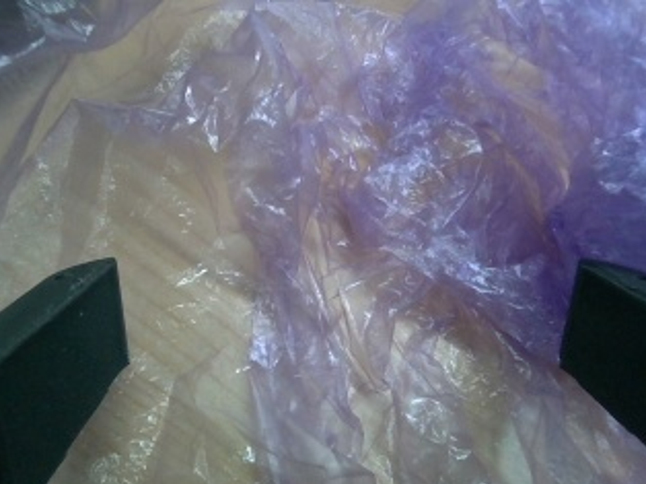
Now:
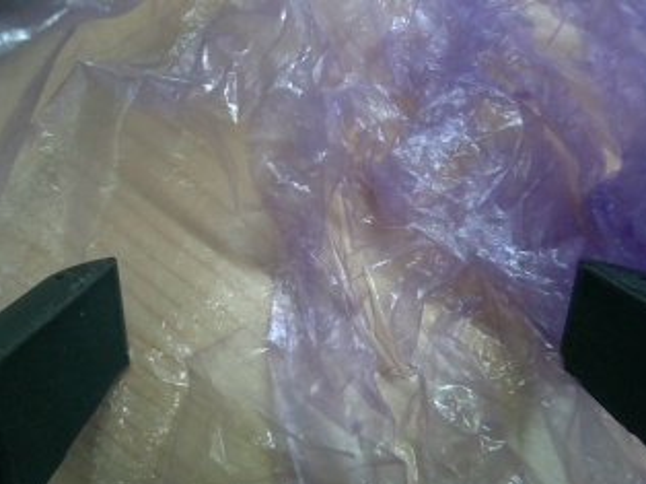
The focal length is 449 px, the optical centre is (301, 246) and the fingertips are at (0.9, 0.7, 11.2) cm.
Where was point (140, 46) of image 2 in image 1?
[129, 86]
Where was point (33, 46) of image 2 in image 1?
[26, 82]
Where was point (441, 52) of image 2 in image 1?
[408, 85]
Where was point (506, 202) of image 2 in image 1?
[471, 223]
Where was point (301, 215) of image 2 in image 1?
[278, 237]
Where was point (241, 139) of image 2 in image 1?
[221, 166]
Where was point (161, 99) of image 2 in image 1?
[148, 130]
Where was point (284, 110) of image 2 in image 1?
[260, 139]
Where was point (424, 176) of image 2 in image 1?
[393, 201]
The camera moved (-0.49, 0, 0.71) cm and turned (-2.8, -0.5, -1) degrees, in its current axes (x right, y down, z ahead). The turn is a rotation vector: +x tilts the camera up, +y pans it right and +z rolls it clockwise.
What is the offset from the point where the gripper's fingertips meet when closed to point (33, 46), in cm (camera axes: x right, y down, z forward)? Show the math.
In image 1: (26, 82)
Lens distortion: small
Corrected for the turn = (26, 82) rotated by (2.8, 0.5, 1) degrees = (29, 53)
Disparity in y = 53 - 46 = 7 px, too small to triangulate
Depth by eye: about 12.6 cm
Right of the camera = (x - centre x) * depth / focal length = (33 - 301) * 12.6 / 449 = -7.5 cm
Down from the camera = (y - centre y) * depth / focal length = (46 - 246) * 12.6 / 449 = -5.6 cm
From the fingertips = (right, down, depth) - fingertips = (-7.5, -5.6, 12.6) - (0.9, 0.7, 11.2) = (-8.4, -6.3, 1.4) cm
Between the fingers? no
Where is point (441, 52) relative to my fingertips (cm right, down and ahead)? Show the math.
In image 1: (408, 85)
Lens distortion: small
Corrected for the turn = (408, 85) rotated by (2.8, 0.5, 1) degrees = (417, 61)
Disparity in x = 417 - 441 = -24 px
Pixels from centre = 417 - 301 = 116 px
Depth = (focal length * move right - pixels from centre * move ahead) / disparity = (449 * (-0.49) - 116 * 0.71) / (-24) = (-220.01 - 82.36) / (-24) = -302.37 / (-24) = 12.6 cm
Right of the camera = (x - centre x) * depth / focal length = (441 - 301) * 12.6 / 449 = 3.9 cm
Down from the camera = (y - centre y) * depth / focal length = (52 - 246) * 12.6 / 449 = -5.4 cm
From the fingertips = (right, down, depth) - fingertips = (3.9, -5.4, 12.6) - (0.9, 0.7, 11.2) = (3.0, -6.1, 1.4) cm
Between the fingers? no
